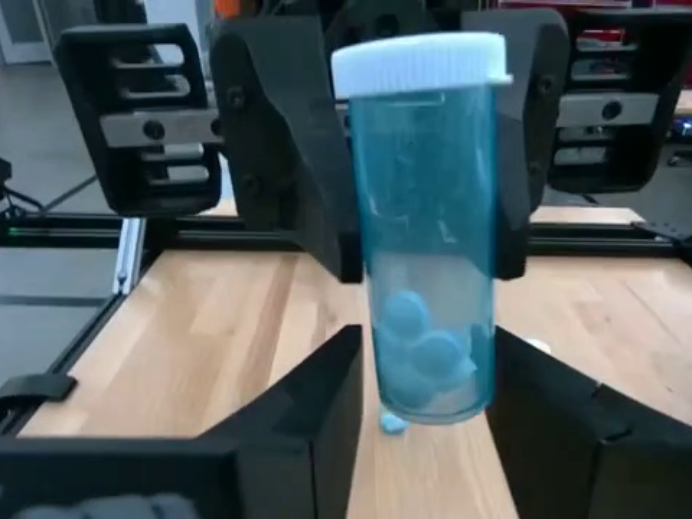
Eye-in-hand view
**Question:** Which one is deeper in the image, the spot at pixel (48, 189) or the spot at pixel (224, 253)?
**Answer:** the spot at pixel (48, 189)

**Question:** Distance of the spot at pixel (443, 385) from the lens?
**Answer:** 8.4 cm

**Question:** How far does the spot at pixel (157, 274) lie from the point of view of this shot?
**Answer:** 59.2 cm

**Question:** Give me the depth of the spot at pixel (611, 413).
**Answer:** 6.2 cm

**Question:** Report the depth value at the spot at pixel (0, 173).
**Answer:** 62.2 cm

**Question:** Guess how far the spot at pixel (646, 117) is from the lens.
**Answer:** 14.3 cm

